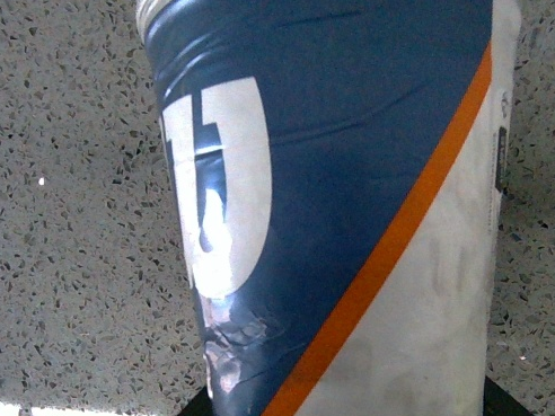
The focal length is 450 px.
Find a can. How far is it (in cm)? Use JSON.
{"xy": [336, 127], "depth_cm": 6.2}
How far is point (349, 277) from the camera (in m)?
0.065
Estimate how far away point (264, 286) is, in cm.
6.6
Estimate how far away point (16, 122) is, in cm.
14.6
